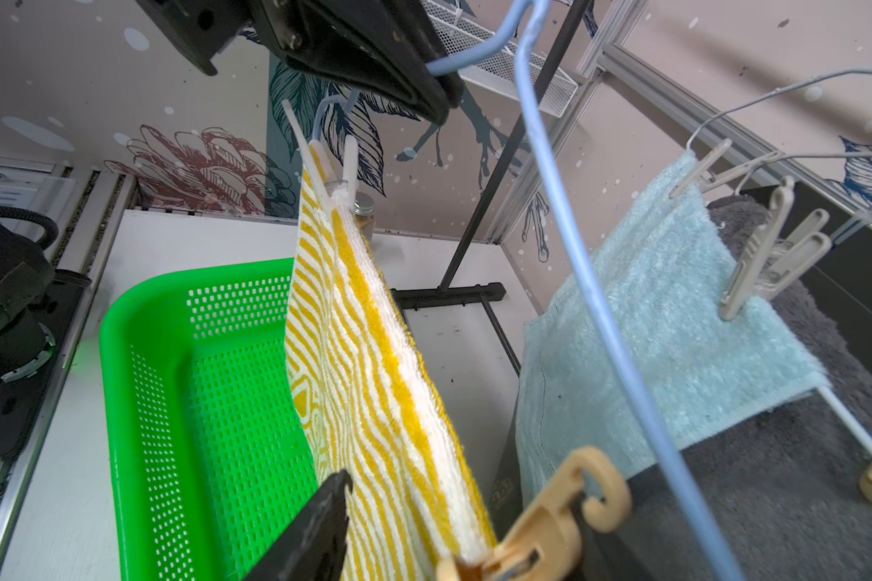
With 12 o'clock as straight ahead, which is closer to the direction of the green basket at [213, 467] for a viewer in front of the camera looking back at it: 3 o'clock or 9 o'clock?
=> 3 o'clock
To slide the white clothespin at [760, 282] toward the tan clothespin at [537, 555], which way should I push it, right or left, from the camera's view?
=> left
Should a gripper that must stay clear of the white clothespin at [760, 282] avoid moving right from the tan clothespin at [537, 555], as seen by the camera?
=> yes
